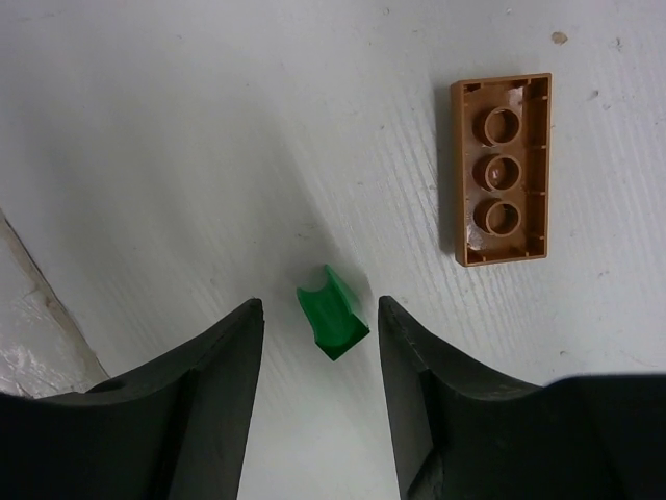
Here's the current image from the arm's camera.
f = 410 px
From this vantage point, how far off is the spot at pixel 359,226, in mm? 155 millimetres.
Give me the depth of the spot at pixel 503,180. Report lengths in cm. 14.7 centimetres.
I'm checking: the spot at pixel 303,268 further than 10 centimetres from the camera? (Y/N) Y.
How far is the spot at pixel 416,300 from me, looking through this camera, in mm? 164 millimetres.
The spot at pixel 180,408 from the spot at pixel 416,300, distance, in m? 0.111 metres.
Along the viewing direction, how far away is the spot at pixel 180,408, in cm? 7.1 centimetres.
